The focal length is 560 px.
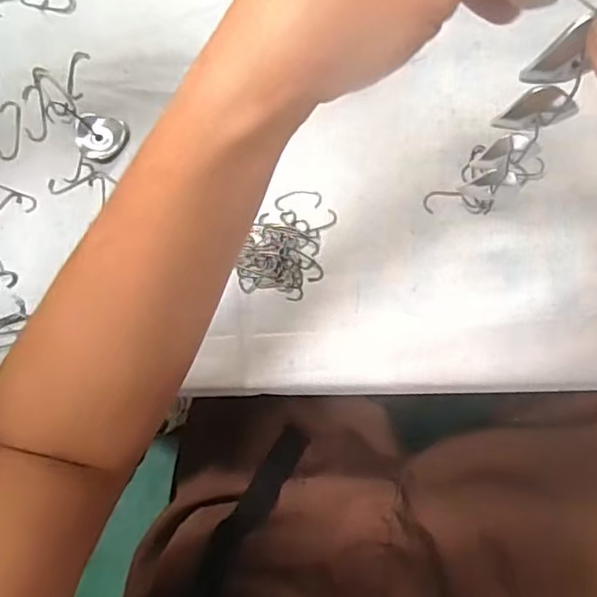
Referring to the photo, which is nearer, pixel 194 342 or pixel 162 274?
pixel 162 274

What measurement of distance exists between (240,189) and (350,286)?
0.671 ft

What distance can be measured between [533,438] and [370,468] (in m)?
0.16

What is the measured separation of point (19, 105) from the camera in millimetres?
423

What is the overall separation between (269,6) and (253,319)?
0.26 metres

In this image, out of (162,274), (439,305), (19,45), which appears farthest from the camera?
(19,45)

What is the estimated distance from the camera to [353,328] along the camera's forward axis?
38.4cm

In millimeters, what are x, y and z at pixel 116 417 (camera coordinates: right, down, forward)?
(-76, 50, 246)

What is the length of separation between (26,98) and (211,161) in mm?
320

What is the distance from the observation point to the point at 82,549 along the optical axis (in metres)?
0.26

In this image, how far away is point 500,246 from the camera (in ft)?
1.23

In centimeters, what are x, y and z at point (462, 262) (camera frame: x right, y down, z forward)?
(11.3, -2.5, 37.8)

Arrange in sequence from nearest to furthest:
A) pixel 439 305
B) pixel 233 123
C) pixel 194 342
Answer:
1. pixel 233 123
2. pixel 194 342
3. pixel 439 305

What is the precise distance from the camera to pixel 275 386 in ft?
1.28

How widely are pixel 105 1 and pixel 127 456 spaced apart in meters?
0.34

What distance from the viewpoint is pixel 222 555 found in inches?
15.73

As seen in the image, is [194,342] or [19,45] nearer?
[194,342]

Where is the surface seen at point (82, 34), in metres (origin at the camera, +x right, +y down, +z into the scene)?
(-0.159, -0.197, 0.423)

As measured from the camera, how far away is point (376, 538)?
0.45m

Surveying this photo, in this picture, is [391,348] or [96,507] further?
[391,348]

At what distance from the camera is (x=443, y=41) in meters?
0.39

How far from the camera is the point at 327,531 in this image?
443 mm

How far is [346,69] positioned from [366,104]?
9.67 inches
